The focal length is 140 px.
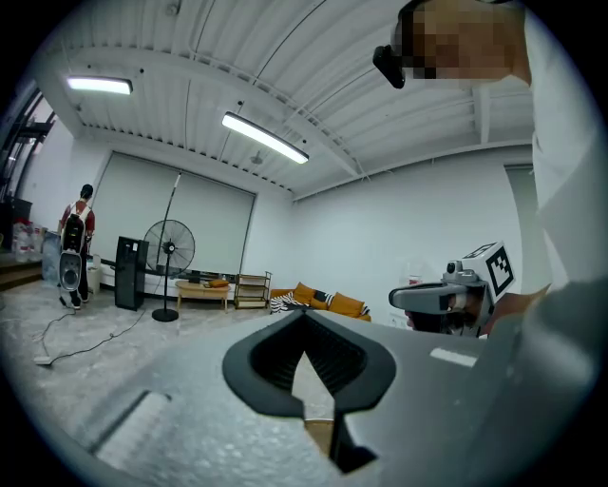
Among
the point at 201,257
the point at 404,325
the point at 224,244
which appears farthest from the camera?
the point at 224,244

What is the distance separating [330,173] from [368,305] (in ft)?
8.05

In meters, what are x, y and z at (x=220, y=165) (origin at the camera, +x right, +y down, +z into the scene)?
(-1.753, -1.636, 2.662)

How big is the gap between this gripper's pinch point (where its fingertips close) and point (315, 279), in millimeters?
2716

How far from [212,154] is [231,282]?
284.3 centimetres

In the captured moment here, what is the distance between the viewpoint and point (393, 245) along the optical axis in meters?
1.75

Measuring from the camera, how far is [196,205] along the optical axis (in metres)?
2.58

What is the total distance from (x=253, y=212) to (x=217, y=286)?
71.41 inches

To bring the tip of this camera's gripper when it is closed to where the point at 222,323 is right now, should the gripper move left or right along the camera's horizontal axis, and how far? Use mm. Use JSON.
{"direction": "left", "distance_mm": 1248}

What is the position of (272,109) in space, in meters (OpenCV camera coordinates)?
(-0.320, -1.433, 1.229)

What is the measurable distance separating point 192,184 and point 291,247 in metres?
2.71

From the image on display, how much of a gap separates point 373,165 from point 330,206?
3.748 ft

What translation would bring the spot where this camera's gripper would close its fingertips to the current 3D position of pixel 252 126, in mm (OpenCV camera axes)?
(-556, -1328, 1187)

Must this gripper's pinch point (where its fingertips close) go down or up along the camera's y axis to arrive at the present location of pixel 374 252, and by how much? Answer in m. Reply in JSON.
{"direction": "down", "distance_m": 0.132}

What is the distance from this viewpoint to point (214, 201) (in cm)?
281.5

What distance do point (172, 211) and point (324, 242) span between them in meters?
3.16

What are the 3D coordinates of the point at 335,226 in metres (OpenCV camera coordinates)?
(0.647, -0.246, 2.618)

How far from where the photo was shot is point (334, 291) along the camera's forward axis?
7.602 ft

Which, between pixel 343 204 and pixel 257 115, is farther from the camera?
pixel 343 204

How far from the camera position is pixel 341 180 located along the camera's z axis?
2700 mm

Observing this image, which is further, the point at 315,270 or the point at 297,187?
the point at 297,187

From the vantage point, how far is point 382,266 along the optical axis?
1.81 metres

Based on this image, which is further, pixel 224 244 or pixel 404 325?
pixel 224 244

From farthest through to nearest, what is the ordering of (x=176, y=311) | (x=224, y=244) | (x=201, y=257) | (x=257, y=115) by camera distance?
(x=224, y=244), (x=201, y=257), (x=176, y=311), (x=257, y=115)

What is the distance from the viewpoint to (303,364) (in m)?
1.32

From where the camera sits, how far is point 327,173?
2.68 meters

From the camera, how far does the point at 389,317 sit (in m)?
1.30
